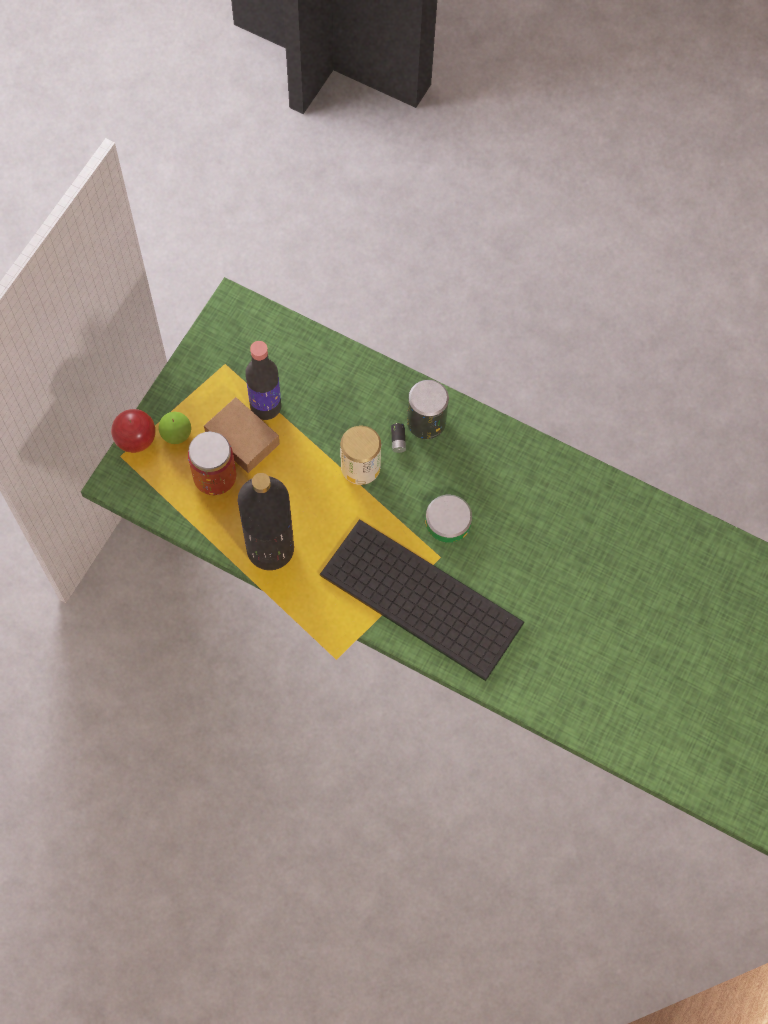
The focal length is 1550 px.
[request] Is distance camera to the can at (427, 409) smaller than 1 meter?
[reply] No
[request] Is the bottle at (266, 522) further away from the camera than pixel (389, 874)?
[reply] No
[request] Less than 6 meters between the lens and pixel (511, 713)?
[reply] Yes
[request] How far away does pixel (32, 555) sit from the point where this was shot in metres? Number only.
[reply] 3.8
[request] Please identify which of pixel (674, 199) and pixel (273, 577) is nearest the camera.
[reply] pixel (273, 577)
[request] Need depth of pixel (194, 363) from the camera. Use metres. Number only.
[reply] 3.0
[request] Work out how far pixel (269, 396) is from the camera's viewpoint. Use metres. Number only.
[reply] 2.9
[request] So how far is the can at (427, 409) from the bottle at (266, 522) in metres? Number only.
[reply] 0.4
